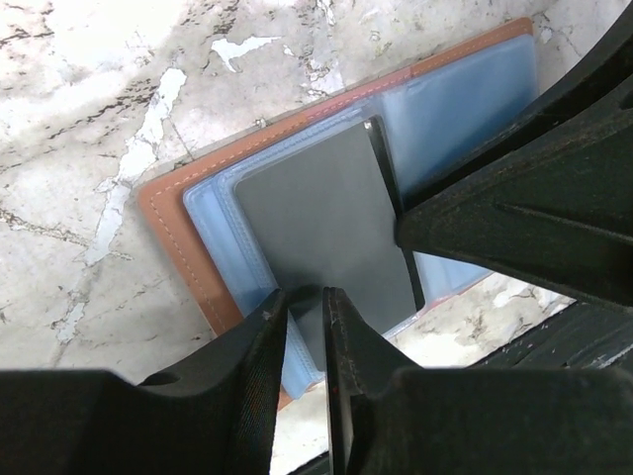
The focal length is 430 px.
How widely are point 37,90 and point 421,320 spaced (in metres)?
0.17

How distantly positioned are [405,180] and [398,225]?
18mm

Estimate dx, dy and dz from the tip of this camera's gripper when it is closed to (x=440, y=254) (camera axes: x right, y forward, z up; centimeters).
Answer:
(4.8, 0.0, 1.4)

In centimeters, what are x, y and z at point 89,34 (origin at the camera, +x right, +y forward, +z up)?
(-5.9, 11.3, 5.3)

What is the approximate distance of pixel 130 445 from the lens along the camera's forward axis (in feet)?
0.12

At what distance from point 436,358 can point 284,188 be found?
0.13m

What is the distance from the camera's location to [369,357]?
0.08 m

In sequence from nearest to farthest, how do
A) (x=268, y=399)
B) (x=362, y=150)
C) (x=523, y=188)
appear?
1. (x=268, y=399)
2. (x=523, y=188)
3. (x=362, y=150)

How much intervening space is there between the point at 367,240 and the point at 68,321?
4.05 inches

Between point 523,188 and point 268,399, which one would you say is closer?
point 268,399

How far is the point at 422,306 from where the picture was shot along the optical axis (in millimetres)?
183

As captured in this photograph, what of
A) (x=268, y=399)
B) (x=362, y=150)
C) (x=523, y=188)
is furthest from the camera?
(x=362, y=150)

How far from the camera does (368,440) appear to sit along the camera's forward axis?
4.9 centimetres

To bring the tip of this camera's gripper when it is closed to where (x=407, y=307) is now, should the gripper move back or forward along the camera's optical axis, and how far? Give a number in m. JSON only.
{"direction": "forward", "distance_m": 0.030}

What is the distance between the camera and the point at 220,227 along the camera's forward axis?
0.14 metres

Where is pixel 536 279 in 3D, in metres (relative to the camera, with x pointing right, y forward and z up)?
(0.072, 0.137, -0.014)

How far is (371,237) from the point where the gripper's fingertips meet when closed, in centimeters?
3.4

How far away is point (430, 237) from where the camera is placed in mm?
147

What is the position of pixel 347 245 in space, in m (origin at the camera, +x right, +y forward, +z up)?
(0.012, 0.158, -0.003)

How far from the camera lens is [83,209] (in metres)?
0.13

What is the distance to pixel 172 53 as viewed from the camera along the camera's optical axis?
0.12m

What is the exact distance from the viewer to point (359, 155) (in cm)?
14.9

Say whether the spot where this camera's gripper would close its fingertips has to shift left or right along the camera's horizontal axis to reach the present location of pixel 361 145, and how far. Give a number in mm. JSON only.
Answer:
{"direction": "right", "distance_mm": 20}

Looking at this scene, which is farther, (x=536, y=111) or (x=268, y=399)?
(x=536, y=111)

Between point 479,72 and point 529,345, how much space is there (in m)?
0.16

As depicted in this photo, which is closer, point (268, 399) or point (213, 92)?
point (268, 399)
